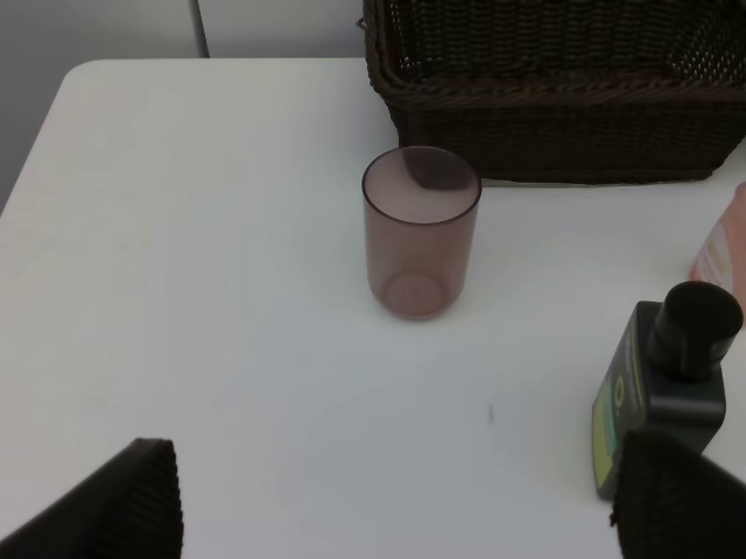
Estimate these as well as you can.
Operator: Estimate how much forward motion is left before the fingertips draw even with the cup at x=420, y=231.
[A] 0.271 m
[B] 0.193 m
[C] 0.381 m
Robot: A
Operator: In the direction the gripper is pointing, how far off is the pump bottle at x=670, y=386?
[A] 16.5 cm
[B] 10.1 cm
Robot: A
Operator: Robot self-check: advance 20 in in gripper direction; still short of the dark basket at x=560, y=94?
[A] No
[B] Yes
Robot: A
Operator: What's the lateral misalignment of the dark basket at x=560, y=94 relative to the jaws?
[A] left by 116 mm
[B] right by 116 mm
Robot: B
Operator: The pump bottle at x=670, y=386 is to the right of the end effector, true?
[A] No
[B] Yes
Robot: B
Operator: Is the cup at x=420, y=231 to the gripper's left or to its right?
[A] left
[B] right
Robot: B
